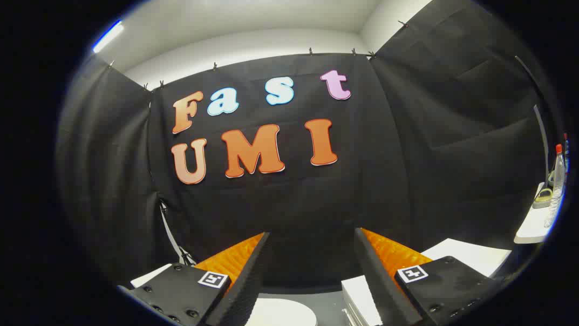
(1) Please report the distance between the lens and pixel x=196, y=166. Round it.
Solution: 115 cm
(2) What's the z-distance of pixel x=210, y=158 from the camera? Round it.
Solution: 114 cm
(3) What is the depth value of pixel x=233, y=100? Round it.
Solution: 116 cm
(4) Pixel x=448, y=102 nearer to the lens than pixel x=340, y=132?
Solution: yes
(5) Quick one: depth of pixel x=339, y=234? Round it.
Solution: 110 cm
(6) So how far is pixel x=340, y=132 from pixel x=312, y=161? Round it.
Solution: 30 cm
